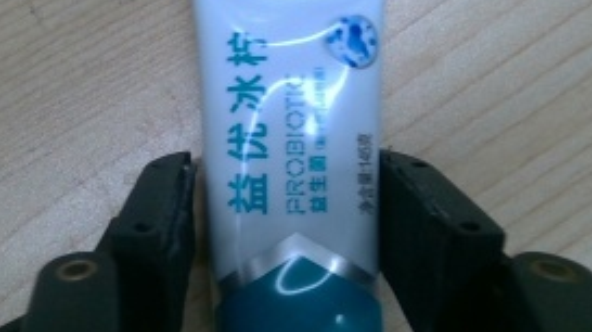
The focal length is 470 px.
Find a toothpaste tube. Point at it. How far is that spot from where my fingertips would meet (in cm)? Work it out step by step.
Where the fingertips would meet: at (274, 194), depth ≈ 11.4 cm
Toothpaste tube: at (287, 7), depth ≈ 8.7 cm
Ahead = object depth - fingertip depth = 8.7 - 11.4 = -2.7 cm
Right of the fingertips ≈ 0.0 cm
Down from the fingertips ≈ -3.6 cm
Distance = √(ahead² + right² + down²) = √((-2.7)² + 0.0² + (-3.6)²) = 4.5 cm
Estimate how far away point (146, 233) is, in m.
0.069
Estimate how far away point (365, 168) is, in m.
0.086
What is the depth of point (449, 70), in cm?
11.4
